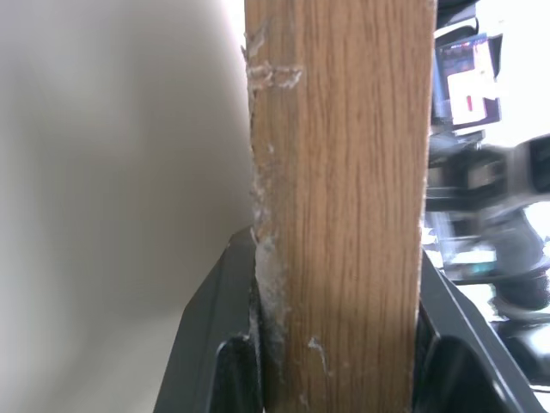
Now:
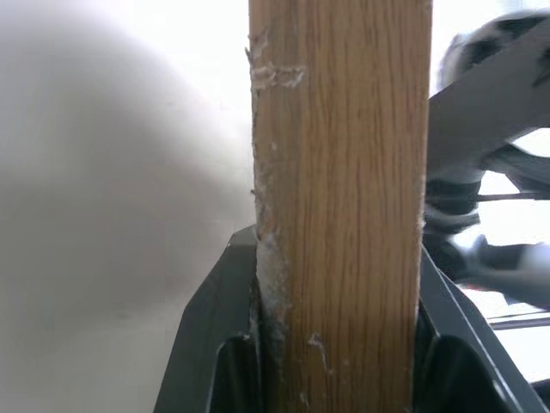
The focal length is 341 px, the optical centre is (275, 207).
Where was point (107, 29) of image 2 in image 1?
[237, 47]
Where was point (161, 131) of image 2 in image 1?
hidden
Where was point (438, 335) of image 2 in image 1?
on the gripper
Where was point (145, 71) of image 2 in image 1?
hidden
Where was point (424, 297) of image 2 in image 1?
on the gripper
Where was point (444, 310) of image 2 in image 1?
on the gripper
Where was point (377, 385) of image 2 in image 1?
on the gripper
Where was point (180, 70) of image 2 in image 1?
hidden
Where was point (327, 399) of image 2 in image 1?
on the gripper
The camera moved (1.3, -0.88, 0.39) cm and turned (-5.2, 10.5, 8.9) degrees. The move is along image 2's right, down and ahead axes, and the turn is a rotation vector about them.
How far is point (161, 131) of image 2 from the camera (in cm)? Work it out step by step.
Same point in image 1: hidden, so can't triangulate
Estimated depth ~ 16.3 cm
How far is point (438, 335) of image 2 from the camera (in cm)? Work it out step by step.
Same point in image 1: it moves with the camera, so can't triangulate
Estimated depth ~ 5.7 cm
